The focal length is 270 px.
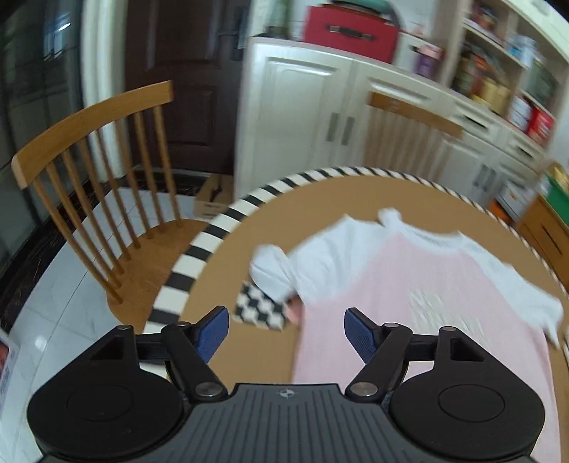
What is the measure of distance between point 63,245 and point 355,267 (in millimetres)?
1619

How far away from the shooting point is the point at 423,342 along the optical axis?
0.280 ft

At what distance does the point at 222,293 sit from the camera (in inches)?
10.42

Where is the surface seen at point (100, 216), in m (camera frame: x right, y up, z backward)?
(-1.157, 0.185, -1.330)

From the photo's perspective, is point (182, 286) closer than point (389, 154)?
Yes

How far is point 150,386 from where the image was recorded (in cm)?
5.7

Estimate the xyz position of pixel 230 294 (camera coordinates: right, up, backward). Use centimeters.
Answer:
(-6.0, -4.8, -26.6)

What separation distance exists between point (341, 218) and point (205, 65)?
1.44m

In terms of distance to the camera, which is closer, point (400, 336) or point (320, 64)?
point (400, 336)

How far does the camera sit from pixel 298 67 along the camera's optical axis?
0.89 meters

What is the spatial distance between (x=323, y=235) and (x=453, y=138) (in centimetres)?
96.9

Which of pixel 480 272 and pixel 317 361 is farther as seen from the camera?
pixel 480 272

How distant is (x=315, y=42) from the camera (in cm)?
84.6

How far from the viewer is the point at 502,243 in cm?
47.9

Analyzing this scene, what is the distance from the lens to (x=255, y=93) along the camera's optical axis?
97.6 centimetres

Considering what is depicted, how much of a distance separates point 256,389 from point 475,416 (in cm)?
5.6

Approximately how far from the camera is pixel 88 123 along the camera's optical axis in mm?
413

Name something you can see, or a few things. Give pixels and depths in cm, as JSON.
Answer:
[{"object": "round brown table", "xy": [320, 199], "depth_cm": 42.7}]
